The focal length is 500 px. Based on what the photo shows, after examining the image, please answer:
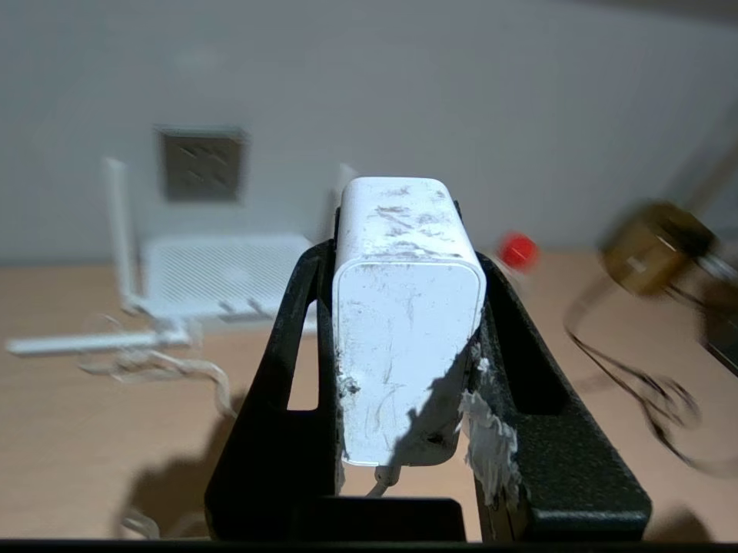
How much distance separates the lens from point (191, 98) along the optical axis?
1.581ft

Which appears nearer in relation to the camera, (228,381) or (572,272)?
(228,381)

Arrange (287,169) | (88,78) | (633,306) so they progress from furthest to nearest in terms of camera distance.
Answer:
(633,306) → (287,169) → (88,78)

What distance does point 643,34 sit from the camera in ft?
1.861

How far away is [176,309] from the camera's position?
0.548 metres

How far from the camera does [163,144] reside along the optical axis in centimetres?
50.8

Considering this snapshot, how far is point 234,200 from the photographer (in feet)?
1.952

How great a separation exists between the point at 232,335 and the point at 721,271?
2.788 ft

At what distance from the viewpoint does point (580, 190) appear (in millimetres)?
752

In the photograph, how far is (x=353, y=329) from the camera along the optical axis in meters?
0.102

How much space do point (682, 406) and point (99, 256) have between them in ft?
2.568

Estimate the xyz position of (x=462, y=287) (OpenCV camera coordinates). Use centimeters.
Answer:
(1.8, 0.2, 9.8)

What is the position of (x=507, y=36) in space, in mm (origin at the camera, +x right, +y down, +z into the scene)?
(143, -249, 521)

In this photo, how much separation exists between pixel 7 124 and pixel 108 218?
0.462 ft

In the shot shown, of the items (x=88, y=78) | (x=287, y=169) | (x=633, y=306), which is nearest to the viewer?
(x=88, y=78)

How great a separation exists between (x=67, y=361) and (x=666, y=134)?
81.3cm

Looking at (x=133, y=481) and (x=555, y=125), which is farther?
(x=555, y=125)

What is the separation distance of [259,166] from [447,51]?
0.237 metres

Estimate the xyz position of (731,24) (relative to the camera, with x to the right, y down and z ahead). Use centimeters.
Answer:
(42.1, -29.4, 59.2)

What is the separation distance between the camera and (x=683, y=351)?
29.63 inches

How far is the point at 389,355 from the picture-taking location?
0.105 meters

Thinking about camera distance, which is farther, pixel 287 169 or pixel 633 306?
pixel 633 306

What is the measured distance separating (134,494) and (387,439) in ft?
1.379
